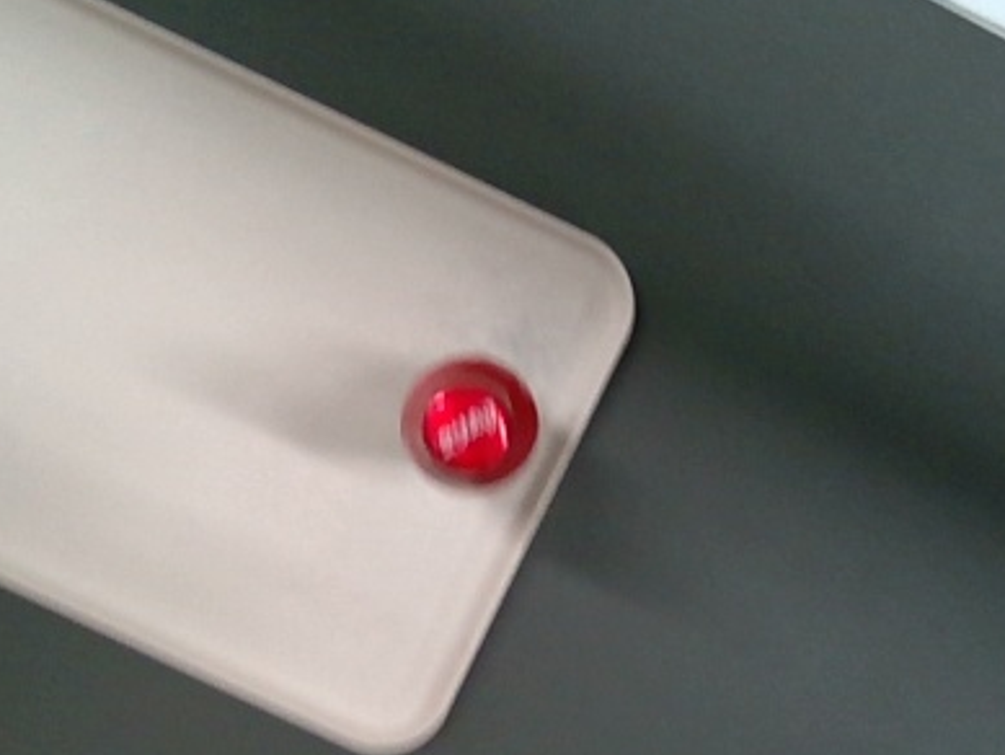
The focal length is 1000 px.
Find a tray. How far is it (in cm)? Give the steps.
Pixel: (68, 308)
Edges: (48, 605), (288, 92)
Apparent span = √((288 - 48)² + (605 - 92)²) = 566 px
Actual span ≈ 27.1 cm
Distance from the camera = focal length × actual span / apparent span = 1000 × 27.1 / 566 = 47.9 cm
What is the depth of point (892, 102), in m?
0.47
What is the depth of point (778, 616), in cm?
48.8
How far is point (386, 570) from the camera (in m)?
0.48
